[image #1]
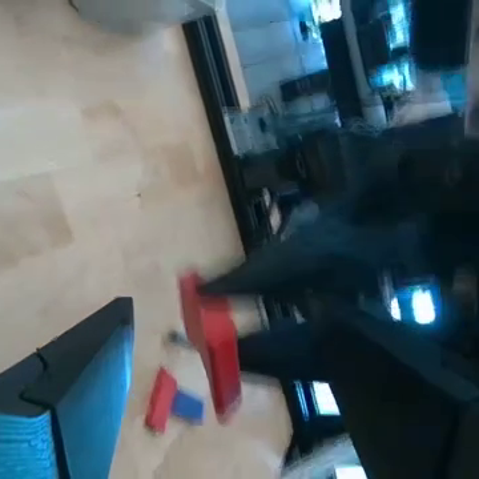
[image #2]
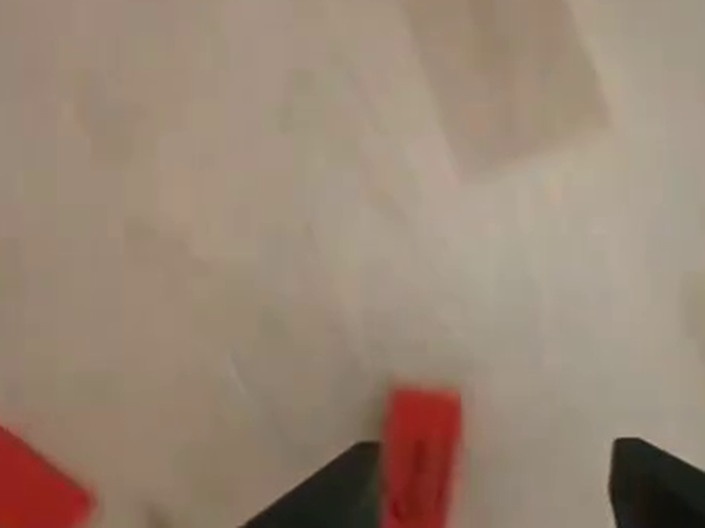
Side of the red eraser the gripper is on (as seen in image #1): right
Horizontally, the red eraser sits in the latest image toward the left.
